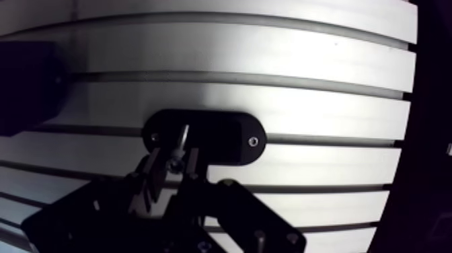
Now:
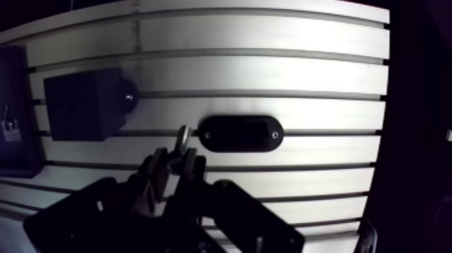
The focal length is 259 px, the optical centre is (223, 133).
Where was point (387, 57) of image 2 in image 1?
[413, 41]
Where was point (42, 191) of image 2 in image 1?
out of view
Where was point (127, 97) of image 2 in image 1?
[57, 80]
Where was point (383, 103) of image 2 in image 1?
[408, 103]
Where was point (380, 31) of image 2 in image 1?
[406, 5]
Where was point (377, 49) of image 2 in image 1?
[402, 28]
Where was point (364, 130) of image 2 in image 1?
[379, 140]
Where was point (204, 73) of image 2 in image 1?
[155, 47]
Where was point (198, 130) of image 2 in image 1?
[143, 128]
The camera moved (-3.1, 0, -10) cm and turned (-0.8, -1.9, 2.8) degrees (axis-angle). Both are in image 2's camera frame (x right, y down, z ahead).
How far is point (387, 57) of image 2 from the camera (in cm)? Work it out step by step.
Match in image 1: (413, 41)
Lens distortion: too large to triangulate
Depth by eye: about 28.6 cm
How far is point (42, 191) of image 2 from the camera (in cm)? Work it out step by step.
Match in image 1: out of view, so can't triangulate
Depth by eye: about 36.4 cm
